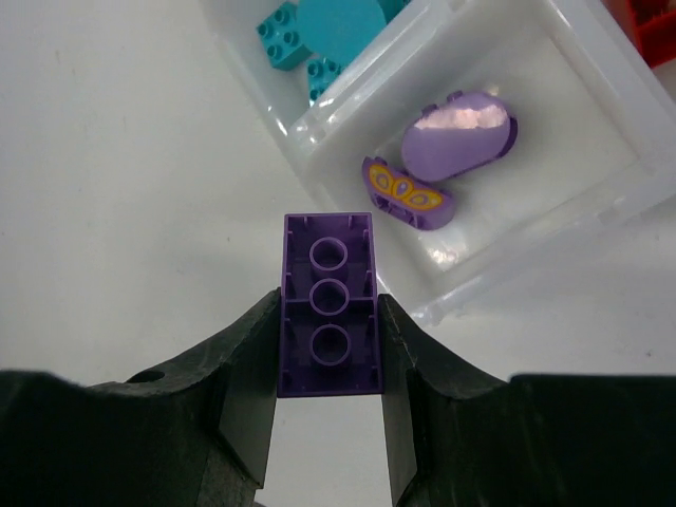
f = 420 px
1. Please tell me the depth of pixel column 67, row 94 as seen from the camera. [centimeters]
43.4
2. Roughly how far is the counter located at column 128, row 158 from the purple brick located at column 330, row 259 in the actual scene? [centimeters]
34.6
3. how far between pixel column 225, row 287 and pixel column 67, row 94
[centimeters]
27.5
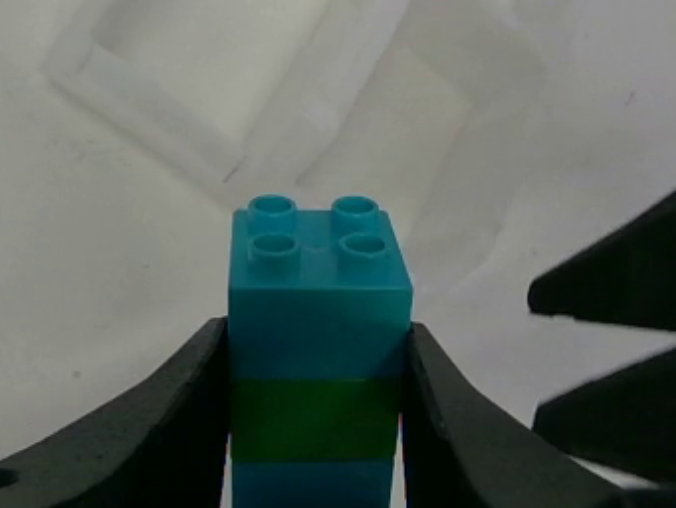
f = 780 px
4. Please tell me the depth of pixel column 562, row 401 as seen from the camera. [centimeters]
20.4
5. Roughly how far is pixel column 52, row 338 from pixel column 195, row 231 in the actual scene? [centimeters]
9.3
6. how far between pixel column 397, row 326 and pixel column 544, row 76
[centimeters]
36.4
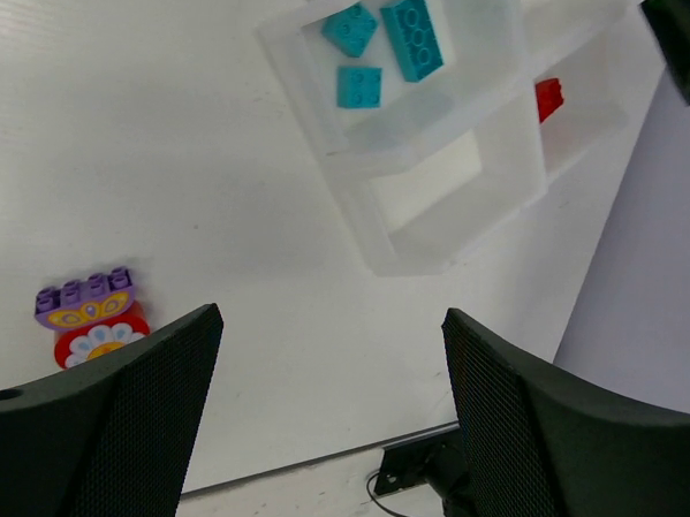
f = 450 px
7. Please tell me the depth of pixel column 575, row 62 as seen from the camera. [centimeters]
49.8
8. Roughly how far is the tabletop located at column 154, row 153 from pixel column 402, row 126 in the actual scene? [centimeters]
19.1
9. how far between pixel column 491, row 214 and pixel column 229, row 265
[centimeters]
24.7
